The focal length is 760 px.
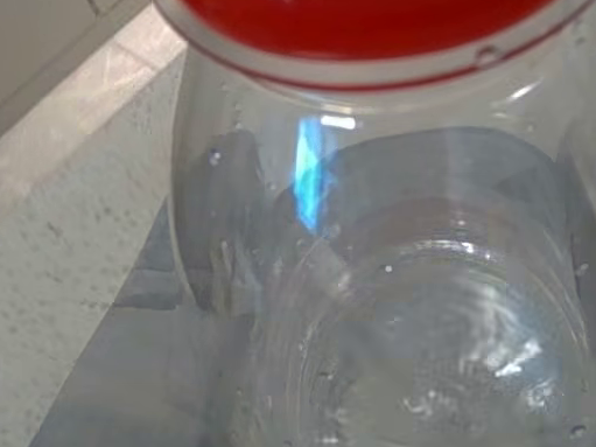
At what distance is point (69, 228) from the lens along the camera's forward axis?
316mm

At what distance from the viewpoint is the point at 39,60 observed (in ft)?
4.749

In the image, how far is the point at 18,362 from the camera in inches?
11.41

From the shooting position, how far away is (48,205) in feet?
1.062

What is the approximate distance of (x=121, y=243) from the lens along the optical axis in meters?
0.306

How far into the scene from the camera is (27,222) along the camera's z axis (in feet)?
1.057
